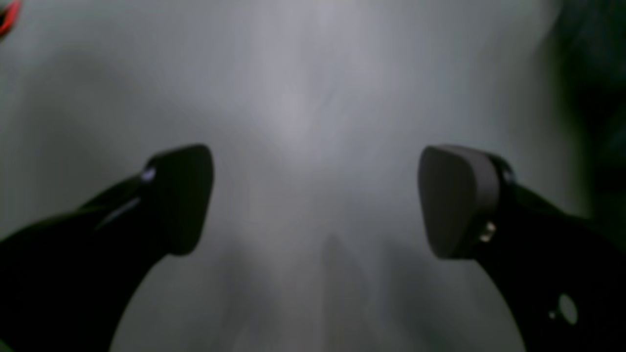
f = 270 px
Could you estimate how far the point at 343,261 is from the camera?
0.195 m
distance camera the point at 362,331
0.190 m
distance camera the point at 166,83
0.210 m
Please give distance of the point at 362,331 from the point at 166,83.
0.241 m
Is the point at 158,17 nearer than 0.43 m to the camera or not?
yes
